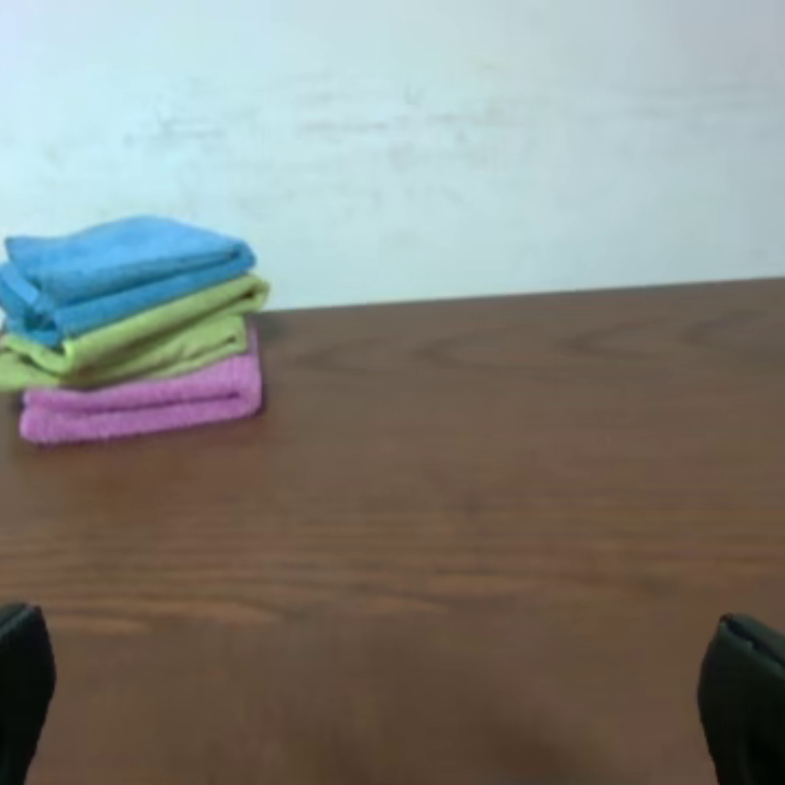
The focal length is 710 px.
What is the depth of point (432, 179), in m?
0.620
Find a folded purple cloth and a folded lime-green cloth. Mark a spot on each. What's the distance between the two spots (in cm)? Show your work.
Folded purple cloth: pixel (138, 404), depth ~ 46.5 cm
Folded lime-green cloth: pixel (129, 334), depth ~ 45.8 cm
Difference across the image ~ 4.5 cm
Depth difference = 46.5 - 45.8 = 0.7 cm
Straight-line distance = sqrt(difference across the image**2 + depth difference**2) = sqrt(4.5**2 + 0.7**2) = 4.6 cm
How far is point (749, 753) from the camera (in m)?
0.084
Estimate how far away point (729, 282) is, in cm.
62.9
